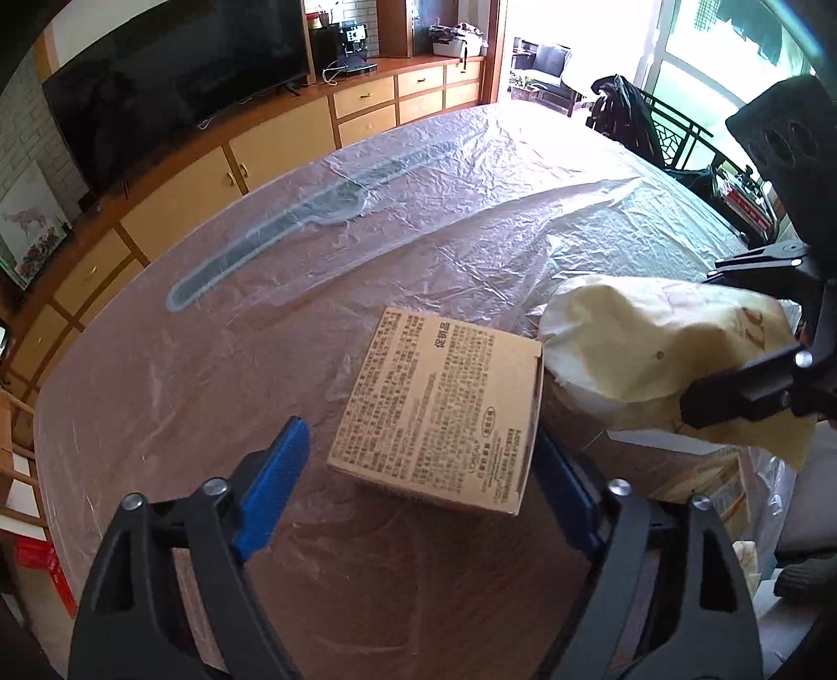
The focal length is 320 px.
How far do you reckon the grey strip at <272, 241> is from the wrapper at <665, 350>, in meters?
0.214 meters
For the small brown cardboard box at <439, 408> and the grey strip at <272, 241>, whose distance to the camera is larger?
The grey strip
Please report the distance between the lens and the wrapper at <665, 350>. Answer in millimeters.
76 millimeters
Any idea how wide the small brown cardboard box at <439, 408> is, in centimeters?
5.4 centimeters
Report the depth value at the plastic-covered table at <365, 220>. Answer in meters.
0.195 meters
